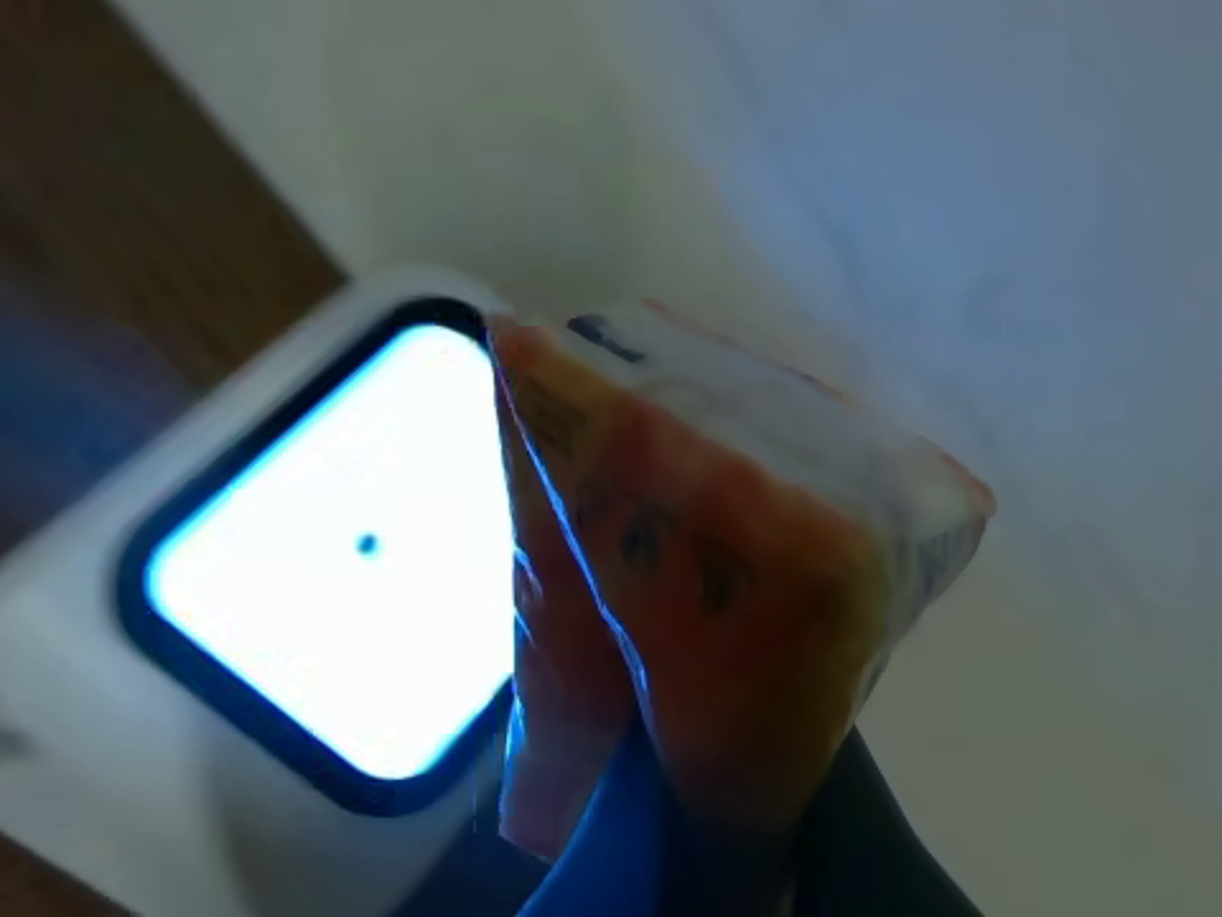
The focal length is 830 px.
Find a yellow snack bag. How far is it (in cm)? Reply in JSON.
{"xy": [752, 526], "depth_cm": 6.6}
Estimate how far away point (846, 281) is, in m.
0.198
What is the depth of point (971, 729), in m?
0.278
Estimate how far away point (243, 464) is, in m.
0.146
